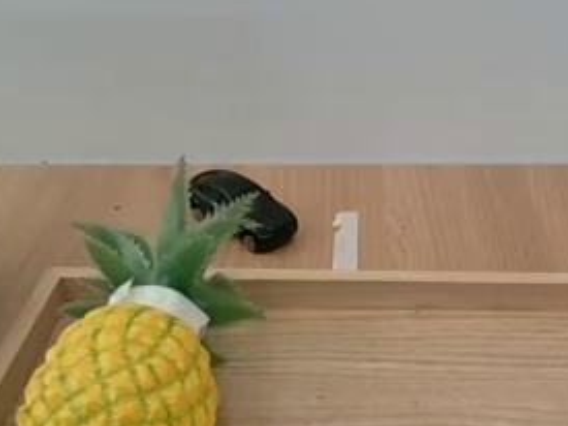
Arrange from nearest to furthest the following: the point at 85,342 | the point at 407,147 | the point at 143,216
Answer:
the point at 85,342
the point at 143,216
the point at 407,147

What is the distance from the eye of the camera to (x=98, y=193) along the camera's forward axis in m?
0.473

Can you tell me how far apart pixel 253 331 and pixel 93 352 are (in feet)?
0.345

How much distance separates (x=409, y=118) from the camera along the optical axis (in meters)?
0.473

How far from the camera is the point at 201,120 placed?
48.8 centimetres

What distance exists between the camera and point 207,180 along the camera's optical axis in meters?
0.428

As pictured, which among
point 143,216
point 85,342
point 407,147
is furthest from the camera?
point 407,147

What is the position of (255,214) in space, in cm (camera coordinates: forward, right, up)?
(41.0, -1.4, -0.1)

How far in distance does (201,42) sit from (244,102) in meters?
0.041

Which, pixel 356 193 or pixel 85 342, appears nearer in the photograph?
pixel 85 342

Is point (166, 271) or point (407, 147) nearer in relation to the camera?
point (166, 271)

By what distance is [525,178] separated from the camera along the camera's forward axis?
461 mm

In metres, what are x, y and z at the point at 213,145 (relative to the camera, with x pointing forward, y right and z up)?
(0.495, -0.041, 0.040)

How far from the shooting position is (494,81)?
0.457 meters

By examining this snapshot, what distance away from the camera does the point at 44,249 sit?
42.3 centimetres

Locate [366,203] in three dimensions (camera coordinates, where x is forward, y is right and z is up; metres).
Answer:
(0.447, 0.047, 0.005)

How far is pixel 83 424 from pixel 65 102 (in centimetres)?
30.0

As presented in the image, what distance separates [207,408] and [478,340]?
5.00 inches

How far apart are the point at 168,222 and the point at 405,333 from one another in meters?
0.107

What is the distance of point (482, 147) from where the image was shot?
0.477 m

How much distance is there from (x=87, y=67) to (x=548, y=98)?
0.265m

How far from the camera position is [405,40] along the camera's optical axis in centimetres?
45.1
